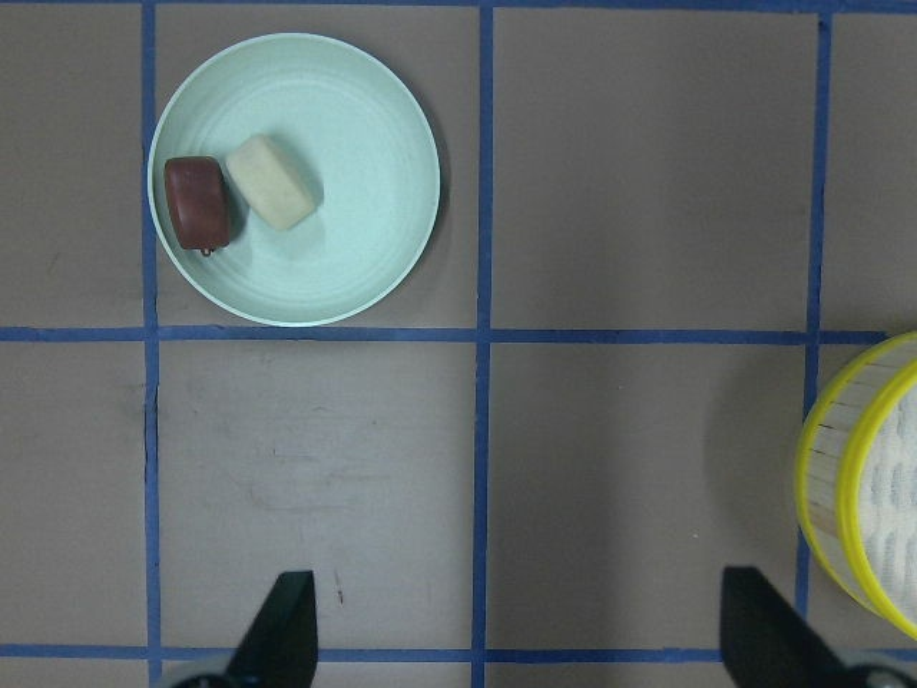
Q1. Tell me the distance from the viewpoint to the plate. (in millimeters)
A1. Depth: 476 mm.

Q2. Confirm or deny: the plate is wider than 110 mm.
A2. yes

